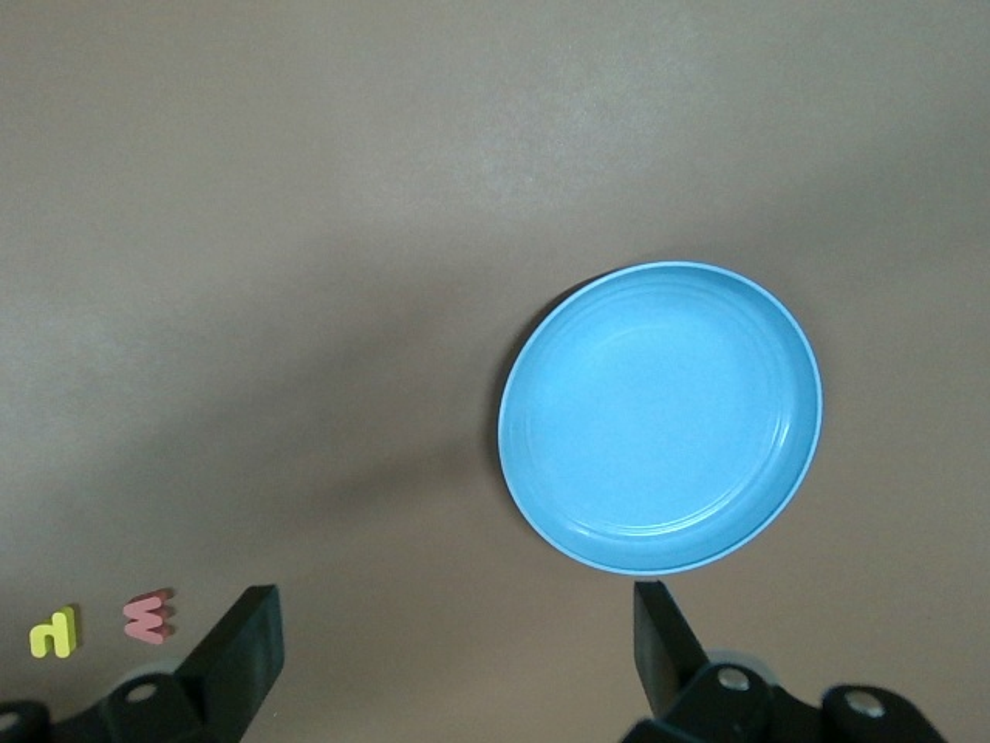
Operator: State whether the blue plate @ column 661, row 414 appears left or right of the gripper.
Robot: Right, judging by the image.
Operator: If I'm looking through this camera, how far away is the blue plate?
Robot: 37.7 centimeters from the camera.
